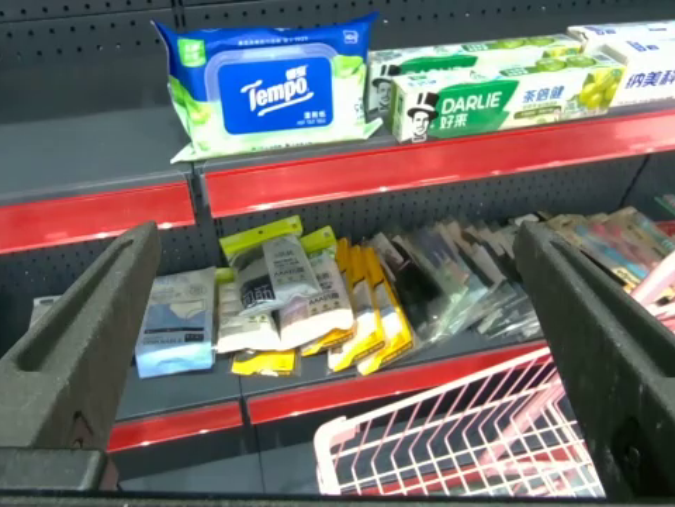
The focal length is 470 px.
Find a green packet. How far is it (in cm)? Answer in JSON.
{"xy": [456, 103], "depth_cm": 41.2}
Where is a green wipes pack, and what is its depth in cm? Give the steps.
Location: (267, 83)
Edges: (170, 92), (365, 81)
Size in the image = √((365 − 170)² + (92 − 81)²) = 195 px
True size ≈ 16.9 cm
Depth = focal length × true size / size in the image = 470 × 16.9 / 195 = 40.7 cm
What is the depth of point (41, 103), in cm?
52.9
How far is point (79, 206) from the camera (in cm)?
40.3
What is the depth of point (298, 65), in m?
0.387
